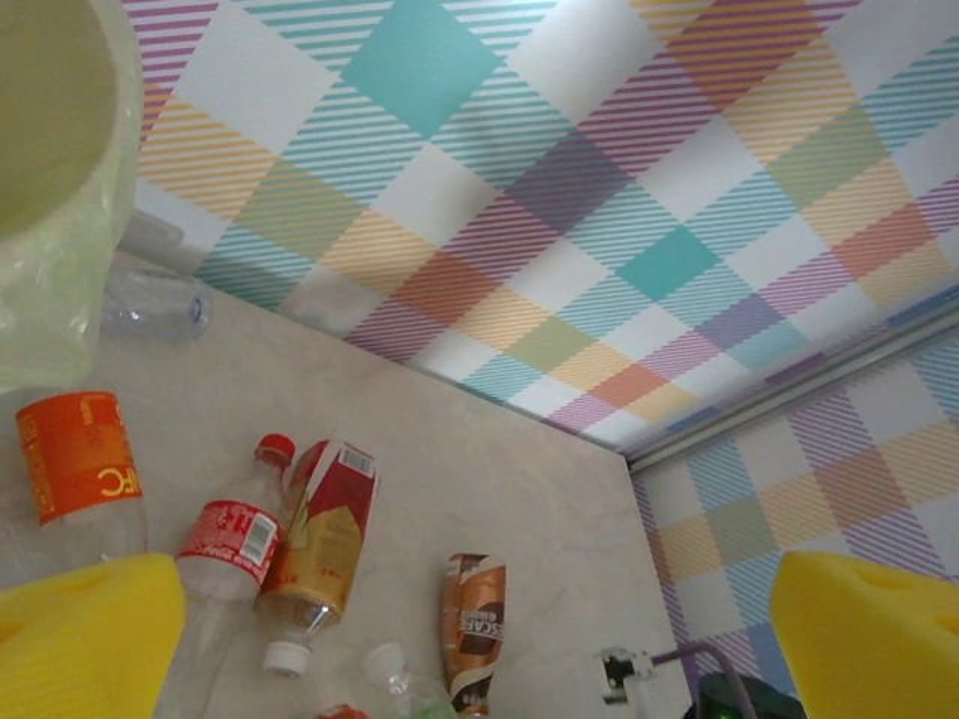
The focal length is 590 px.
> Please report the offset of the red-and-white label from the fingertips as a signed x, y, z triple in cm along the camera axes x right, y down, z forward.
(-16.5, 9.3, 31.0)
